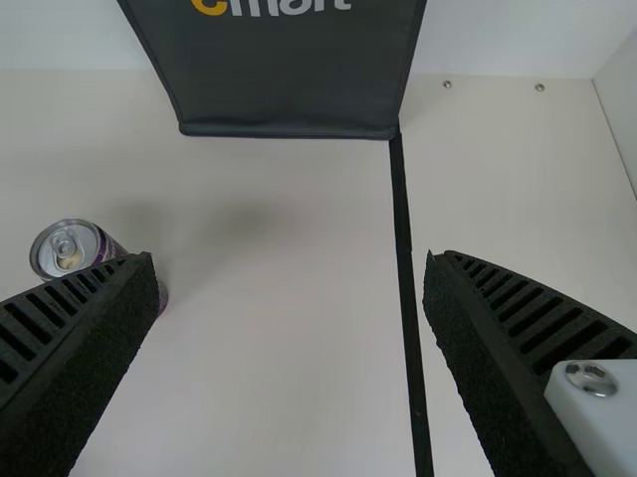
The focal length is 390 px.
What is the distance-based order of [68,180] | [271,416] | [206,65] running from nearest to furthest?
1. [271,416]
2. [206,65]
3. [68,180]

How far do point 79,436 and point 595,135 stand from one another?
67.0 cm

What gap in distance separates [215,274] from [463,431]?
31.2 centimetres

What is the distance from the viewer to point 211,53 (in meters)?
0.426

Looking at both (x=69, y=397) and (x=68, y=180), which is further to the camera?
(x=68, y=180)

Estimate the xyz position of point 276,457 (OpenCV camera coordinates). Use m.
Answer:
(-0.042, 0.214, 0.377)

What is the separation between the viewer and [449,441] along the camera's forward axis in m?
0.384

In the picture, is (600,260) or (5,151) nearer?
(600,260)

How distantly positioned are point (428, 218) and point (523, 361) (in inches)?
16.96

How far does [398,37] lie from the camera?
41.0 centimetres

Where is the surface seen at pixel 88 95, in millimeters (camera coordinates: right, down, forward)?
(-338, -208, 566)

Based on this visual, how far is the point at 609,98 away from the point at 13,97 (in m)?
0.864

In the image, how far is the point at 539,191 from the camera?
1.665 feet

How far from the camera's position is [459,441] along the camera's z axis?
1.261ft

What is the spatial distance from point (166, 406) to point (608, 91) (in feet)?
2.324

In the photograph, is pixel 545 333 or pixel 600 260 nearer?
pixel 545 333

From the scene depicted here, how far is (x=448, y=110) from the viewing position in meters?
0.563

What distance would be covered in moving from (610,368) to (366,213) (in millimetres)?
431

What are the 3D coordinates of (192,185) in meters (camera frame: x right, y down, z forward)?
(-0.164, -0.068, 0.504)

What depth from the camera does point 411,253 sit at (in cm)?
46.9

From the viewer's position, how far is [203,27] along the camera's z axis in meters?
0.398

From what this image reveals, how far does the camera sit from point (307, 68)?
1.456 feet

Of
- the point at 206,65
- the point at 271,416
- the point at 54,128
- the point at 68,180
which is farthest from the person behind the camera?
the point at 54,128
